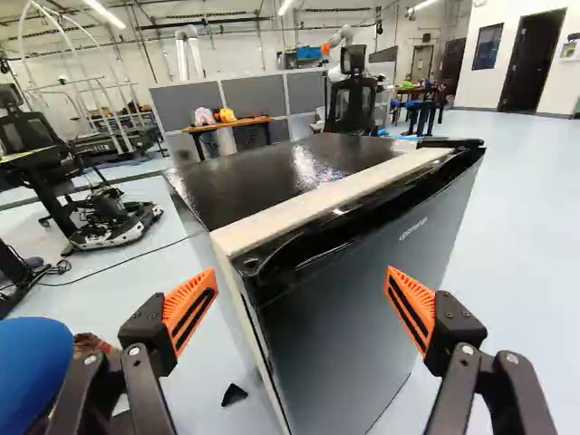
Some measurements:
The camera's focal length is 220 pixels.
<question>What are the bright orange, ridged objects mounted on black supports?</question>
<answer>The gripper's fingertips</answer>
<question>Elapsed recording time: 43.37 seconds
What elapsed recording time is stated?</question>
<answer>The stated elapsed recording time is 43.37 seconds.</answer>
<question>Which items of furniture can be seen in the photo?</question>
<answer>Office chairs, tables and partition panels</answer>
<question>How much extra distance from the camera does the spot at pixel (423, 107) have compared with the spot at pixel (453, 225)?</question>
<answer>approximately 125.4 inches</answer>
<question>Could you estimate how far the spot at pixel (381, 20) is from the camera?</question>
<answer>approximately 242.9 inches</answer>
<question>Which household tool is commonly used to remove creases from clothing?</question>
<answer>A clothes iron</answer>
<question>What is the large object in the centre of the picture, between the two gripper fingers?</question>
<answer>It is a small refrigerator with a dark door and a black top.</answer>
<question>Quick one: depth of the pale strip seen at (318, 202)?</question>
<answer>approximately 9.2 inches</answer>
